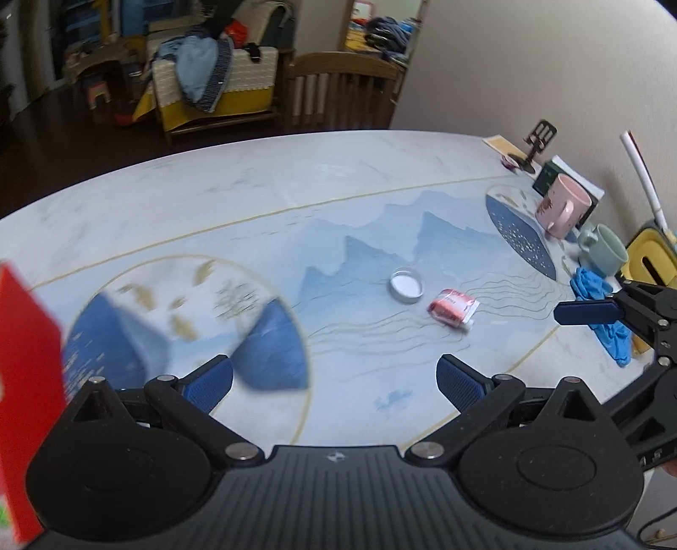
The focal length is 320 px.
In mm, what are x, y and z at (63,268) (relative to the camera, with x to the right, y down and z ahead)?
(-317, -17, 267)

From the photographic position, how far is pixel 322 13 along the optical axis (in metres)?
1.40

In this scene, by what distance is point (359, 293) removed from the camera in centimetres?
32.4

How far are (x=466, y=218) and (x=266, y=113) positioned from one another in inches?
68.27

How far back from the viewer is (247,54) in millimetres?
1347

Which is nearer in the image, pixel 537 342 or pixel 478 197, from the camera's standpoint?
pixel 537 342

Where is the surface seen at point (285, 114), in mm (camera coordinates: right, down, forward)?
(-162, -543, 913)

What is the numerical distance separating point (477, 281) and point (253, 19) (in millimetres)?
1989

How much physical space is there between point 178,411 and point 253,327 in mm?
208

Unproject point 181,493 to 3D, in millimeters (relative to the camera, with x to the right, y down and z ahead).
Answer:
(-28, 39, 44)

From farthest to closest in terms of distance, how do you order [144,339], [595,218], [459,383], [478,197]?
[595,218]
[478,197]
[144,339]
[459,383]

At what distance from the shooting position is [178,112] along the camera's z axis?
4.645 feet

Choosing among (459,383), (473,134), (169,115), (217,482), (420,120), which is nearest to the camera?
(217,482)

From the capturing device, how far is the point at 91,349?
8.99 inches

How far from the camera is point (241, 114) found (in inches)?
65.47

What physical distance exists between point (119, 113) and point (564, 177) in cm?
257.0

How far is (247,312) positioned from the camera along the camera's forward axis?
11.32 inches

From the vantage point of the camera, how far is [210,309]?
0.924 feet

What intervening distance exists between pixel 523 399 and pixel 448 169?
1.727 ft

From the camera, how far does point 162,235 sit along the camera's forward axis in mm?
322

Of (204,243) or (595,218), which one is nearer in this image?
(204,243)

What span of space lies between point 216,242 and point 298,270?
0.10 meters

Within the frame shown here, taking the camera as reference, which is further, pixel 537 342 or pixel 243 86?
pixel 243 86
